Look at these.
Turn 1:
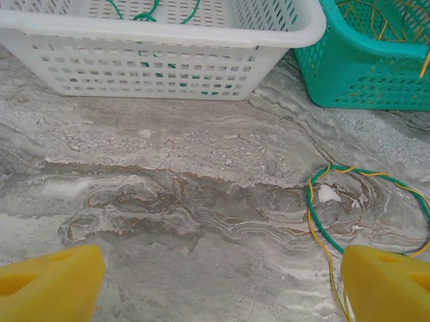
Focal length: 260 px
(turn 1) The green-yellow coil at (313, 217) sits 0.156 m from the gripper's fingertips.
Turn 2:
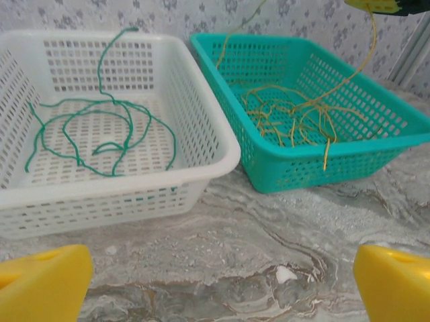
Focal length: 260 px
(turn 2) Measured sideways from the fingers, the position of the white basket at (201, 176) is 0.016 m left.
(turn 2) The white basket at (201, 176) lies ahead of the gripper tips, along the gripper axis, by 0.124 m.
